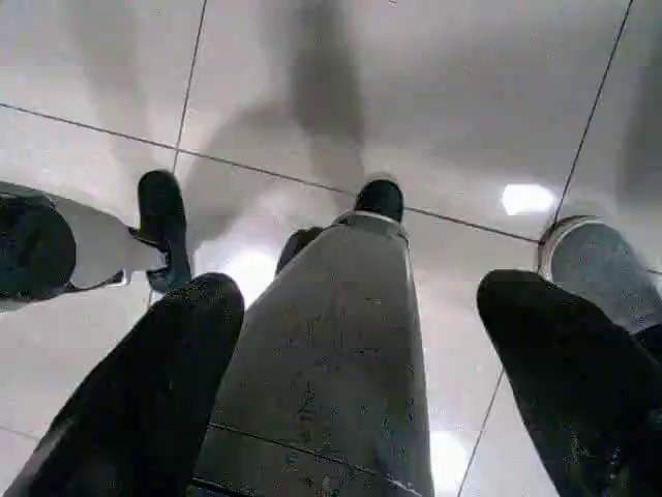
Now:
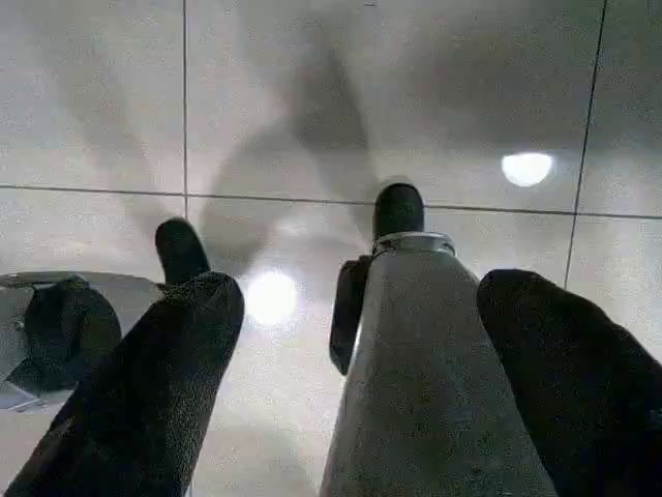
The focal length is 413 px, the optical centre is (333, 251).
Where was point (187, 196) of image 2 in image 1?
[178, 150]
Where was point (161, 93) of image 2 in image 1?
[171, 45]
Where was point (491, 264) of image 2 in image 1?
[459, 276]
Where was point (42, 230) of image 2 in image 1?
[30, 157]
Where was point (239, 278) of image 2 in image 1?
[213, 241]
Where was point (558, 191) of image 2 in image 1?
[536, 217]
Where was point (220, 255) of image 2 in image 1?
[199, 214]
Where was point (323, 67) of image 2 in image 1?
[333, 51]
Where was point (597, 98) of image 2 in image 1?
[590, 134]
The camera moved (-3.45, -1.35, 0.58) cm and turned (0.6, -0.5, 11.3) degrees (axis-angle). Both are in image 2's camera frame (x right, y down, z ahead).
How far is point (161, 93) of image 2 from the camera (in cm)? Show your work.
In image 1: (171, 45)
Lens distortion: small
Without the rotation = (171, 45) rotated by (-0.6, 0.5, -11.3) degrees = (139, 86)
Disparity in x = 139 − 161 = -22 px
Pixels from centre = 139 − 333 = -194 px
Depth = (focal length × move right − pixels from centre × move ahead) ÷ disparity = (413 × (-3.45) − (-194) × 0.58) ÷ (-22) = (-1424.85 − (-112.52)) ÷ (-22) = -1312.33 ÷ (-22) = 59.7 cm
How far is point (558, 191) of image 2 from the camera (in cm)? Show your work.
In image 1: (536, 217)
Lens distortion: small
Without the rotation = (536, 217) rotated by (-0.6, 0.5, -11.3) degrees = (530, 182)
Disparity in x = 530 − 558 = -28 px
Pixels from centre = 530 − 333 = 197 px
Depth = (focal length × move right − pixels from centre × move ahead) ÷ disparity = (413 × (-3.45) − 197 × 0.58) ÷ (-28) = (-1424.85 − 114.26) ÷ (-28) = -1539.11 ÷ (-28) = 55.0 cm
